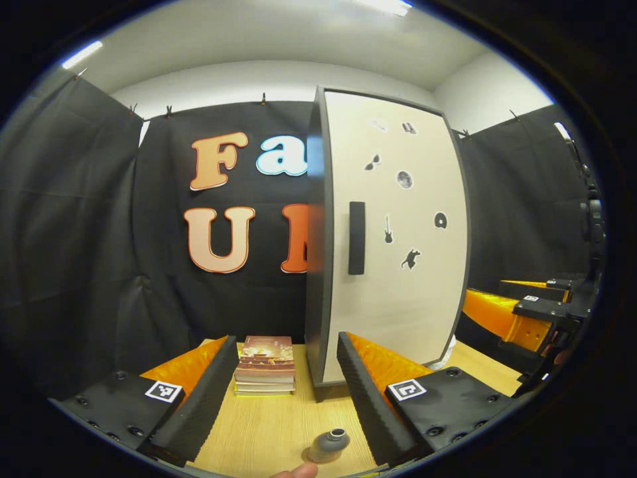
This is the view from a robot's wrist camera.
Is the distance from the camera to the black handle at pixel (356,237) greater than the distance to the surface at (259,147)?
No.
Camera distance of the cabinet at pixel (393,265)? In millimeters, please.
444mm.
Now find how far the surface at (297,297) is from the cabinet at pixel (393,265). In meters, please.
0.579m.
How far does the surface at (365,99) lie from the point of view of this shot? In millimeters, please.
429mm.
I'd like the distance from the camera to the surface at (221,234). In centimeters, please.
88.8cm.
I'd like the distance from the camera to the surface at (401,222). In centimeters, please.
44.4cm.
